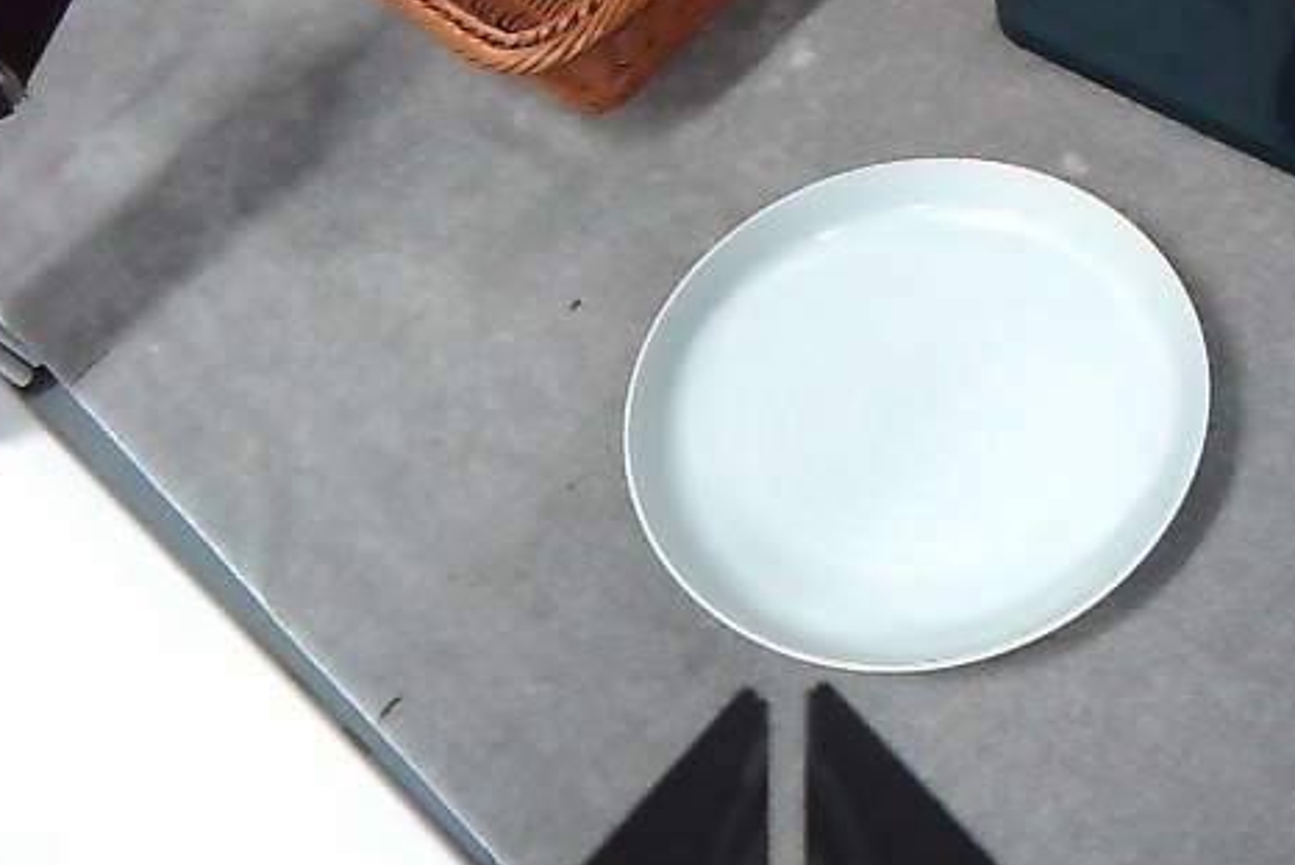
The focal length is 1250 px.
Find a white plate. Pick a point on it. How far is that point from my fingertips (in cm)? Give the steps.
Where the fingertips would meet: at (790, 728), depth ≈ 12.3 cm
White plate: at (915, 418), depth ≈ 40.7 cm
Forward = object depth − fingertip depth = 40.7 − 12.3 = 28.4 cm
Right of the fingertips ≈ 4.3 cm
Down from the fingertips ≈ -3.3 cm
Straight-line distance = √(forward² + right² + down²) = √(28.4² + 4.3² + (-3.3)²) = 28.9 cm
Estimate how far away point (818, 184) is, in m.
0.44
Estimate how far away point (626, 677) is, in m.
0.39
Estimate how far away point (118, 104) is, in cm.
60.1
